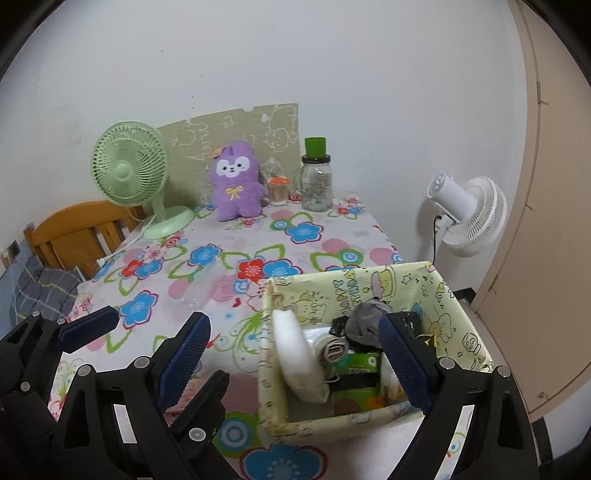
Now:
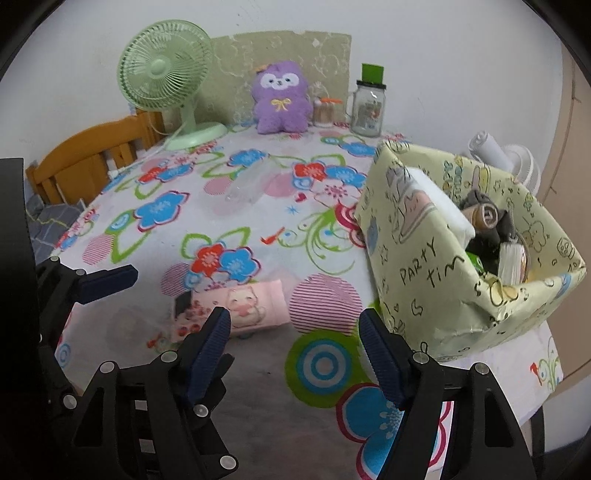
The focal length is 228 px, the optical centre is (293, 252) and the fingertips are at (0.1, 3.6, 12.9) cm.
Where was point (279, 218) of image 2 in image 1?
[218, 324]
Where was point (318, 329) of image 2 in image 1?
[233, 411]
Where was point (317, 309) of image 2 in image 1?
[233, 398]
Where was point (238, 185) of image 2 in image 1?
[192, 290]
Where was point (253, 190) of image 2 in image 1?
[203, 296]
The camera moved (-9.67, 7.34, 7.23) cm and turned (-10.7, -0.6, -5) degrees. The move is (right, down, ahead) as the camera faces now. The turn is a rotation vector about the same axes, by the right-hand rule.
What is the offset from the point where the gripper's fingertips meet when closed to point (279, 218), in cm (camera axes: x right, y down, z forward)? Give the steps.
In image 1: (218, 324)
Lens distortion: too large to triangulate
Estimated depth ~ 24.9 cm
Right of the camera = (x - centre x) * depth / focal length = (279 - 293) * 24.9 / 228 = -1.5 cm
Down from the camera = (y - centre y) * depth / focal length = (218 - 252) * 24.9 / 228 = -3.7 cm
Offset = (right, down, depth) - fingertips = (-1.5, -3.7, 24.9) - (0.1, 3.6, 12.9) = (-1.6, -7.3, 12.0) cm
Between the fingers? no
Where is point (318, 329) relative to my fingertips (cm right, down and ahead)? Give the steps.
In image 1: (233, 411)
Lens distortion: too large to triangulate
Estimated depth ~ 15.9 cm
Right of the camera ~ 1.9 cm
Down from the camera ~ 5.6 cm
Offset = (right, down, depth) - fingertips = (1.9, 5.6, 15.9) - (0.1, 3.6, 12.9) = (1.8, 2.0, 3.0) cm
Between the fingers? no
